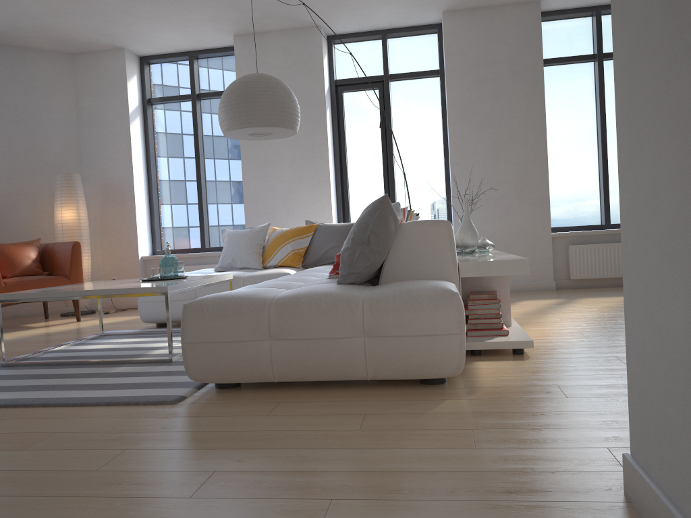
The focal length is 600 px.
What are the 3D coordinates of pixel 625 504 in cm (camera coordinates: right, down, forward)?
(65, 57, 138)

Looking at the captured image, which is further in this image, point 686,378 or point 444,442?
point 444,442

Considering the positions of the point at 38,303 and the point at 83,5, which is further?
the point at 38,303

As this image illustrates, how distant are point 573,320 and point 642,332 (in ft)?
10.00

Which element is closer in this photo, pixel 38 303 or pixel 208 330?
pixel 208 330

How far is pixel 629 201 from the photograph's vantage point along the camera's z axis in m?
1.33

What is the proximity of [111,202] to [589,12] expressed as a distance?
18.8ft

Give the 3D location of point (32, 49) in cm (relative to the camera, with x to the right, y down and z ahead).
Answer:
(-351, -235, 672)

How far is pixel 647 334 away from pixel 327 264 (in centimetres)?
421

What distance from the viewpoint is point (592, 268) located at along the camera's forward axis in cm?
623

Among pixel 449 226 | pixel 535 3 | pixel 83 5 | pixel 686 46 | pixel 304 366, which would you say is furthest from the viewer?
pixel 535 3

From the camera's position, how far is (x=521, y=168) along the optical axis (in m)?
6.25

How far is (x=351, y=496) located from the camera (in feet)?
4.94

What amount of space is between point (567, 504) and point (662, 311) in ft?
1.74

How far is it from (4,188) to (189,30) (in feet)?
8.71

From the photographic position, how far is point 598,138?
6556 millimetres

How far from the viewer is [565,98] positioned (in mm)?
6602

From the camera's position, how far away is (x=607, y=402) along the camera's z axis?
2.18 m

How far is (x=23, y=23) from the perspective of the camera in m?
5.98

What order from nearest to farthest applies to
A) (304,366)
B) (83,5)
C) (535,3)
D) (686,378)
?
(686,378)
(304,366)
(83,5)
(535,3)

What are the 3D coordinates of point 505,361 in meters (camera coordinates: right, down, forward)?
(0.79, 0.51, 2.96)

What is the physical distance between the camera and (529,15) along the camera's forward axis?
6.18 m

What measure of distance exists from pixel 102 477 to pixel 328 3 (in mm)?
5268
